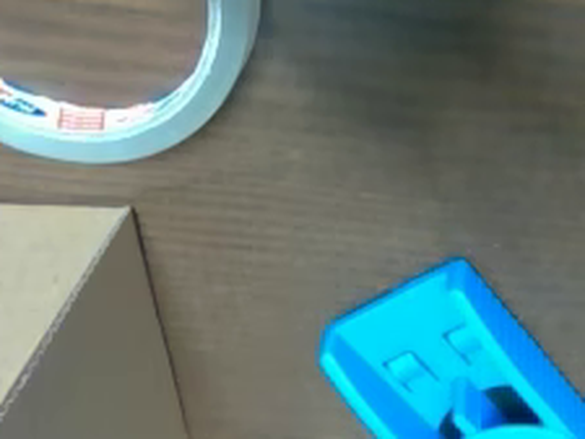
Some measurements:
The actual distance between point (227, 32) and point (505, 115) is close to seven centimetres.
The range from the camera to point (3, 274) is twenty-four centimetres.
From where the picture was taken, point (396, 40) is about twenty-one centimetres away.
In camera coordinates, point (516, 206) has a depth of twenty-three centimetres.
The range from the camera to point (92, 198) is twenty-six centimetres.
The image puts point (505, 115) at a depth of twenty-one centimetres.
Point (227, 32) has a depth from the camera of twenty-one centimetres.
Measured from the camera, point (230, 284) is twenty-seven centimetres away.
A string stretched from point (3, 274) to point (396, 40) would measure twelve centimetres.
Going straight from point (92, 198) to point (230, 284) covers five centimetres.
